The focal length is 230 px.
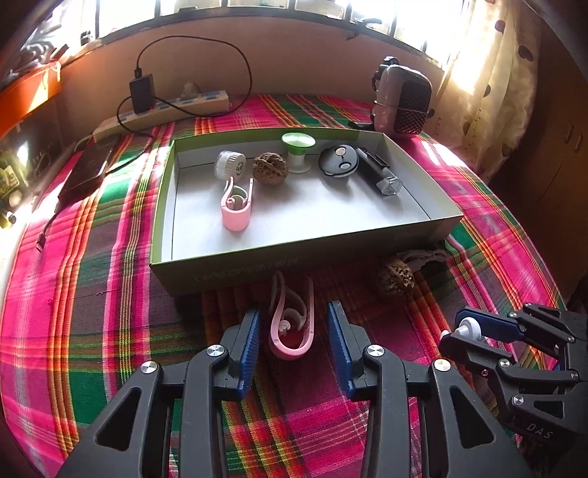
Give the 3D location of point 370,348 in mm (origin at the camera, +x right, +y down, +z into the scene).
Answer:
(29, 38, 78)

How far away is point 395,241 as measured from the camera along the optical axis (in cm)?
15.0

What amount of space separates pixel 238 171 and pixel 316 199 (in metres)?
0.073

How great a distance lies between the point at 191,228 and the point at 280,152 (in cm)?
12.6

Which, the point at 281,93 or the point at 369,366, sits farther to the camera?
the point at 281,93

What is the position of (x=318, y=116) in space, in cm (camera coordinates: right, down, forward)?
(4.3, -23.2, 34.4)

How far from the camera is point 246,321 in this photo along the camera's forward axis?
0.100 m

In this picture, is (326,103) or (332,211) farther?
(326,103)

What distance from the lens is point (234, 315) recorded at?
0.124m

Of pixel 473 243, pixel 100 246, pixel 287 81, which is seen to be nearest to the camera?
pixel 100 246

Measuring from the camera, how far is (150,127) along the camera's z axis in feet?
0.915

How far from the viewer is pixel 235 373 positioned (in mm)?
70

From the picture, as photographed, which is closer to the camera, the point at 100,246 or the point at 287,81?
the point at 100,246

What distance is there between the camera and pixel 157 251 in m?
0.108

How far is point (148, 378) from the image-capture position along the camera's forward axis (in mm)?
57

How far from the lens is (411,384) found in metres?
0.063

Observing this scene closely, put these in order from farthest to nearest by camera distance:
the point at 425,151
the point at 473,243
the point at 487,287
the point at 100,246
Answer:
the point at 425,151 > the point at 473,243 > the point at 487,287 > the point at 100,246

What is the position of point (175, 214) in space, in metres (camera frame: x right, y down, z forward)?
(-0.095, -0.029, 0.162)

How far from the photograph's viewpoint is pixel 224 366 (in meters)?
0.073

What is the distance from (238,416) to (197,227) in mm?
130

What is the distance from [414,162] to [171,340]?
0.264 metres

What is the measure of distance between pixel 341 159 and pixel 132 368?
242 mm

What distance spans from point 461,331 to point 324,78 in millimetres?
552
